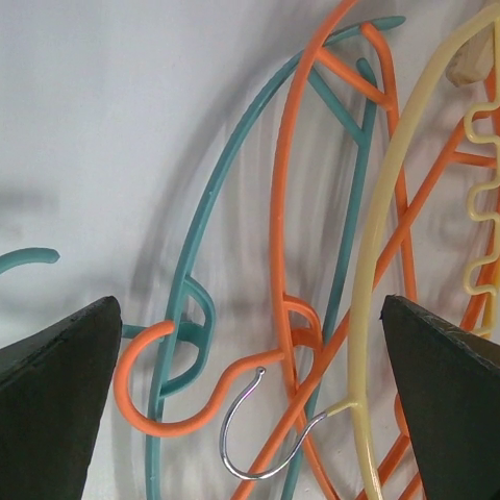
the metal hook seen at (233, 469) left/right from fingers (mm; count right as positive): -11
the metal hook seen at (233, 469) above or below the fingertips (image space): below
